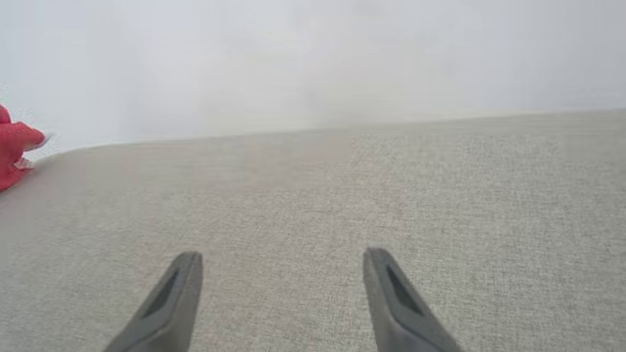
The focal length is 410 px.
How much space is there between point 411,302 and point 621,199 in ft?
0.57

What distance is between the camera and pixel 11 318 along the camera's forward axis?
8.69 inches

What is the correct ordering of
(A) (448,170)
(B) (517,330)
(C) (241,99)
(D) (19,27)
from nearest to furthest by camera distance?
(B) (517,330) → (A) (448,170) → (C) (241,99) → (D) (19,27)

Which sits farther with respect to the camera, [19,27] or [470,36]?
[19,27]

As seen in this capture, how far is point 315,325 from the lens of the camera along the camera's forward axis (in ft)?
0.56

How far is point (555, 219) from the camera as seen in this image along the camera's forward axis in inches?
7.92

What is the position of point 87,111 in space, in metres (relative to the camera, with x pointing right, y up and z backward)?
(-0.387, 0.110, -0.710)

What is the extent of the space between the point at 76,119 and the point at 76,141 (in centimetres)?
4.8

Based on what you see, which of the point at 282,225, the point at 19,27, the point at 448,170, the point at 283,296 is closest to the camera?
the point at 283,296

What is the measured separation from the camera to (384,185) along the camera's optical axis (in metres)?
0.26

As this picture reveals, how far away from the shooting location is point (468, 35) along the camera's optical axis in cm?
47.8

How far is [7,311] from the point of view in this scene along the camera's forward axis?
229mm

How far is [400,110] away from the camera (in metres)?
0.54

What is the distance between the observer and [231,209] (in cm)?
27.2

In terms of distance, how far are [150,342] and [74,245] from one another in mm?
245

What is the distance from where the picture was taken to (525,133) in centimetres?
29.9

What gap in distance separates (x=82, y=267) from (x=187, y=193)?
0.303 feet

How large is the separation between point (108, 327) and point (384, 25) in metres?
0.43

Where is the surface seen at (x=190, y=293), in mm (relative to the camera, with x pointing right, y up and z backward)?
(-30, -28, -95)

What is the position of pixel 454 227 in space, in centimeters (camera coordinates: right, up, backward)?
(7.3, -2.6, -21.0)

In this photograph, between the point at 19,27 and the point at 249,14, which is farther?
the point at 19,27

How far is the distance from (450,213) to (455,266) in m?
0.04

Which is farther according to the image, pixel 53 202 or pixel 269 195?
pixel 53 202
